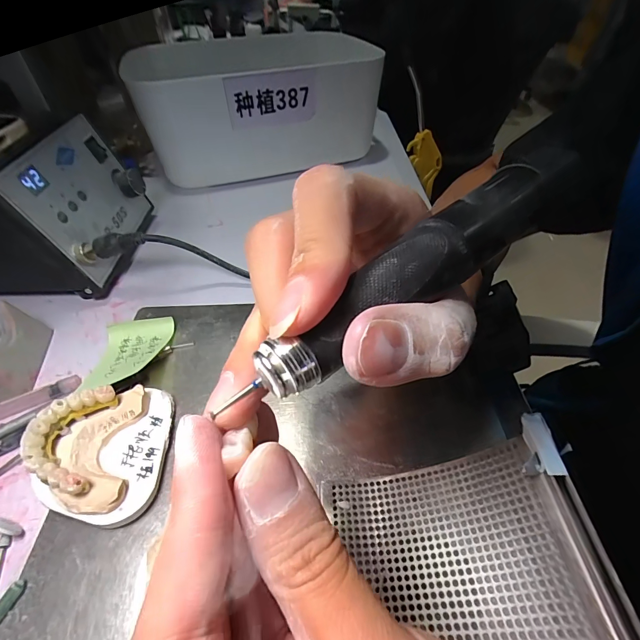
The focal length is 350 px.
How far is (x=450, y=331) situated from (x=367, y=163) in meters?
0.445

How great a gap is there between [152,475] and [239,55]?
60.8 cm

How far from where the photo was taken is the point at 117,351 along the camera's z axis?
26.9cm

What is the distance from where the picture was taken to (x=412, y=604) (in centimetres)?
15.4

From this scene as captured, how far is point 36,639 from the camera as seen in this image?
0.159 metres

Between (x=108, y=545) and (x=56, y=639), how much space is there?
0.037m

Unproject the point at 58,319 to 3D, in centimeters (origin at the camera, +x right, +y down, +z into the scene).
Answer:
(-22.0, -0.1, 29.4)

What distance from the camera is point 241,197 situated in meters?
0.445

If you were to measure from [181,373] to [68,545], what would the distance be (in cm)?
11.1

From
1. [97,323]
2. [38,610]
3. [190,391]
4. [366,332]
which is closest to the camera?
[366,332]

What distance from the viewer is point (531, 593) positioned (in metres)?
0.134

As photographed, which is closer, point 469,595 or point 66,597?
point 469,595

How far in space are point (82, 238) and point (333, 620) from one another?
0.323 m

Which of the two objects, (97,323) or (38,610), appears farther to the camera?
(97,323)

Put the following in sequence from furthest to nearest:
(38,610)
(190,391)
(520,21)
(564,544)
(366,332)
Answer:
(520,21) > (190,391) > (38,610) > (564,544) > (366,332)

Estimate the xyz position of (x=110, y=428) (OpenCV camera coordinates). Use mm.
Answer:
(-127, 65, 212)

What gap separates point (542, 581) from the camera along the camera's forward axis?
13.3 centimetres

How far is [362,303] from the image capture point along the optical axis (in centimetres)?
9.6

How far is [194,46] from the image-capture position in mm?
462

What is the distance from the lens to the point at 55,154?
285mm

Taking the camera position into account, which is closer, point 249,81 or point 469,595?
point 469,595

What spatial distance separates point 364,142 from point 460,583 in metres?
0.486

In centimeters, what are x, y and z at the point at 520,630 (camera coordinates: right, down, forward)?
(7.5, 11.7, 13.2)
